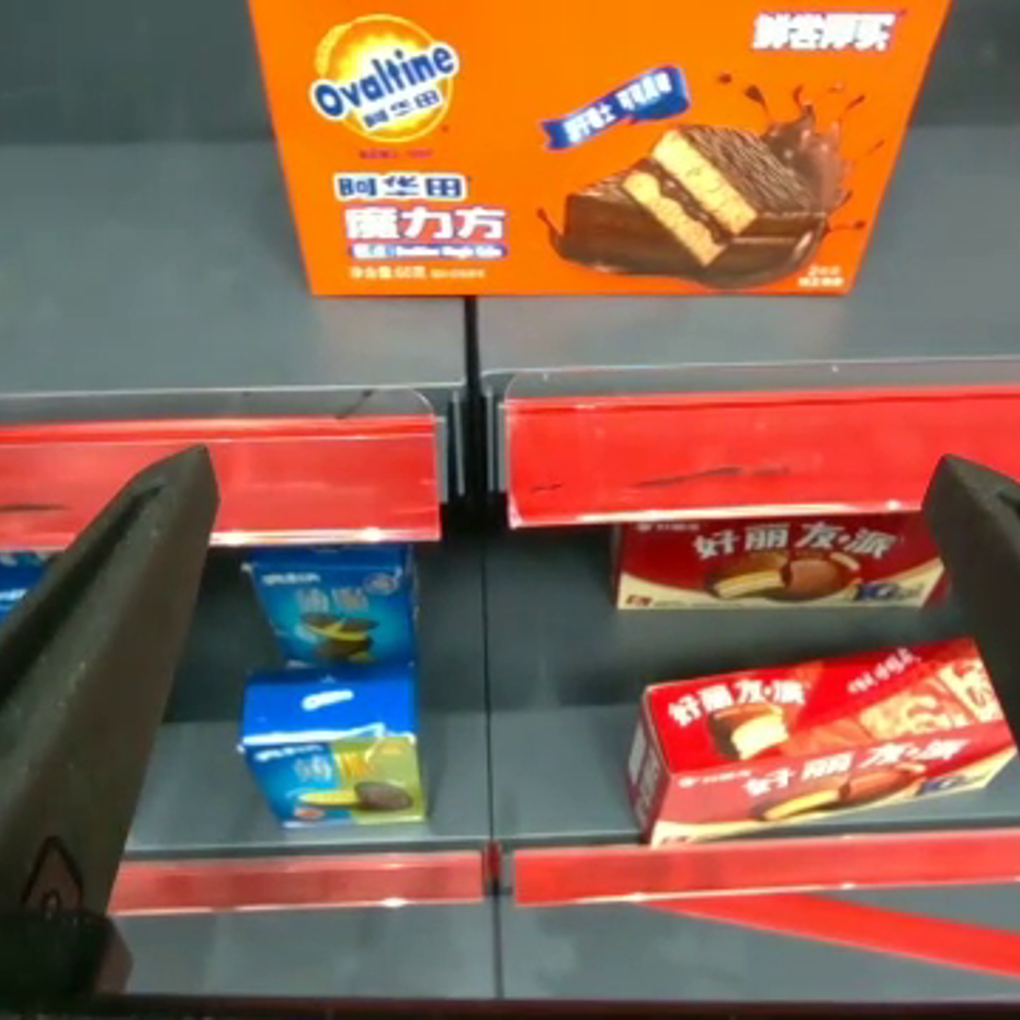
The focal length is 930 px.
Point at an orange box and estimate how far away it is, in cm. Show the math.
Position in the image: (545, 145)
Edges: (281, 147), (896, 147)
Size in the image = 896 - 281 = 615 px
Actual size ≈ 17.5 cm
Distance from the camera = focal length * actual size / size in the image = 930 * 17.5 / 615 = 26.5 cm
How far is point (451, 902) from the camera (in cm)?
60.6
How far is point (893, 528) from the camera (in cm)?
62.8
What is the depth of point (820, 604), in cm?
69.4
